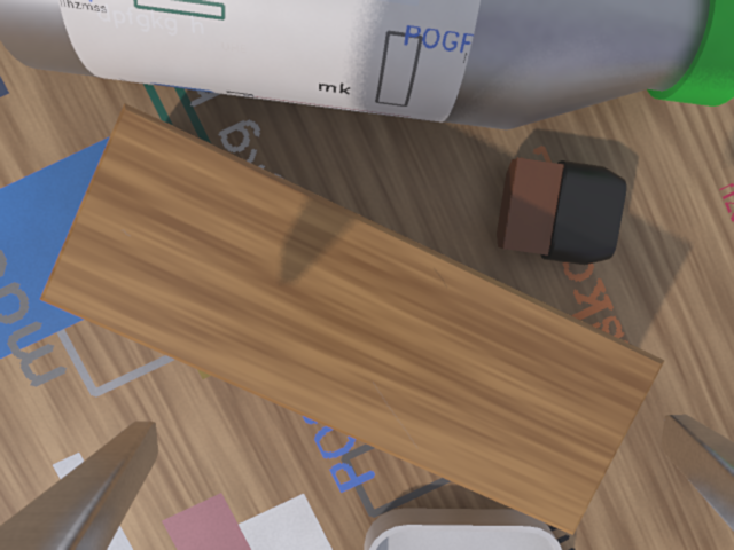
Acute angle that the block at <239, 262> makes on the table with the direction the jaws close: 26 deg
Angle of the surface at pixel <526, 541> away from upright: 90 deg
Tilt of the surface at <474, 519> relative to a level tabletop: 89 deg
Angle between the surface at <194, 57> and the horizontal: 58 deg
